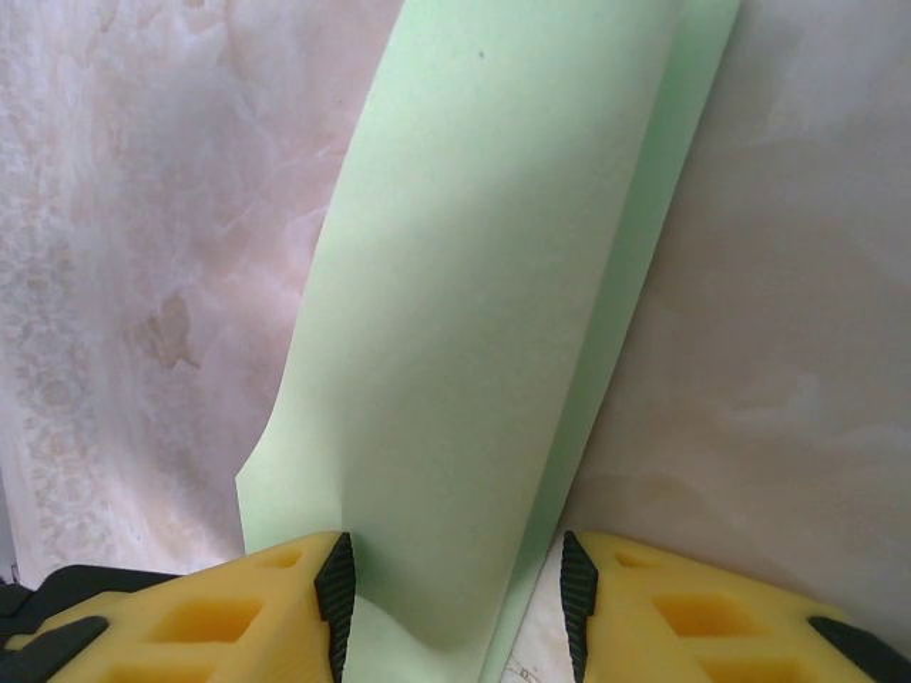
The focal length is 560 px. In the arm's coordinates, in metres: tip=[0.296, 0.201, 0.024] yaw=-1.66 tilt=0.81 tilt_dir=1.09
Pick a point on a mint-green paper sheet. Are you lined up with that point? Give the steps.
Mint-green paper sheet: pixel (447, 373)
Spot straight below the gripper: (500, 536)
Error right in the image ~ -0.013 m
Error up in the image ~ 0.028 m
Image right, in the arm's axes = (cos(yaw), sin(yaw)) = (cos(-1.66), sin(-1.66)) = (-0.089, -0.996)
Image up, in the arm's axes = (-sin(yaw), cos(yaw)) = (0.996, -0.089)
Move = error right * image right + error up * image up = -0.013 * (-0.089, -0.996) + 0.028 * (0.996, -0.089) = (0.029, 0.010) m
Goal = tip + move = (0.296, 0.201) + (0.029, 0.010) = (0.325, 0.211) m
Distance to move = sqrt(0.029**2 + 0.010**2) = 0.031 m
Lined up (within 0.02 m)? 0.031 >= 0.02, so no
